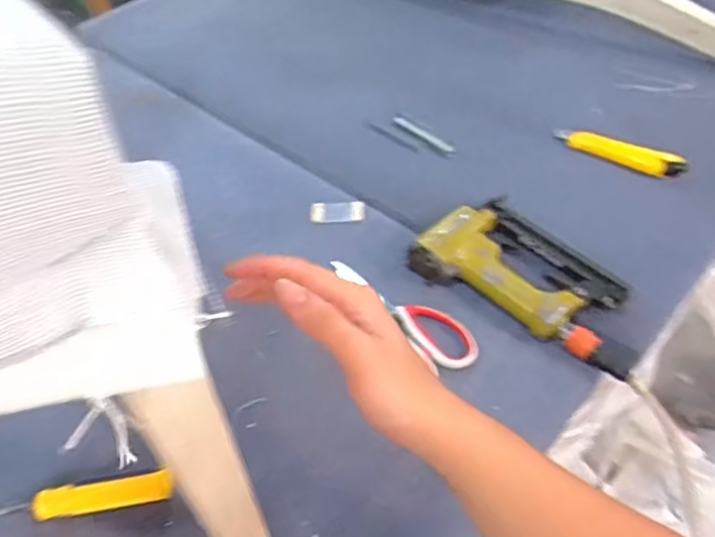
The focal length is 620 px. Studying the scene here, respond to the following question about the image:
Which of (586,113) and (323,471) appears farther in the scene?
(586,113)

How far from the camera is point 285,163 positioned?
0.830m

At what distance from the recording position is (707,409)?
128.6 centimetres

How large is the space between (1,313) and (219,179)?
631mm

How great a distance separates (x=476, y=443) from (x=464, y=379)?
0.236m

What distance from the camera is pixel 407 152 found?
81.8 centimetres

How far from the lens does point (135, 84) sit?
3.167 ft

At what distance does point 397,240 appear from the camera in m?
0.737

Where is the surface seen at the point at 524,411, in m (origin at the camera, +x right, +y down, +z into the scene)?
(0.156, 0.133, 0.585)

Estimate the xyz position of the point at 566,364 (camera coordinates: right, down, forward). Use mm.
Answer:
(201, 93, 606)

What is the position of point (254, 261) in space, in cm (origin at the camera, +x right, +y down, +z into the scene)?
(-6.8, -0.4, 40.5)

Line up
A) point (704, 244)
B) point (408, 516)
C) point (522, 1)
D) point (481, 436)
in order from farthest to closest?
point (522, 1), point (704, 244), point (408, 516), point (481, 436)

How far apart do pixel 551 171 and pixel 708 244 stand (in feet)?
0.662

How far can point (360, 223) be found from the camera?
2.489ft

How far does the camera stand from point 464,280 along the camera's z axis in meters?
0.671

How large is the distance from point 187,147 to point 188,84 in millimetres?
185

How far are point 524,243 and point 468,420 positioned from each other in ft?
1.165

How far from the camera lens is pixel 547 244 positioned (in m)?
0.675

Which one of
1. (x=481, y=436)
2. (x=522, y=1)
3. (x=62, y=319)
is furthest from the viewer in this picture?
(x=522, y=1)

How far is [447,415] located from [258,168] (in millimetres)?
540

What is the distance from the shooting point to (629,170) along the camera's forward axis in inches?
30.52

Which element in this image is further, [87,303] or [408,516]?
[408,516]

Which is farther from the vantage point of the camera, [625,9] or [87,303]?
[625,9]
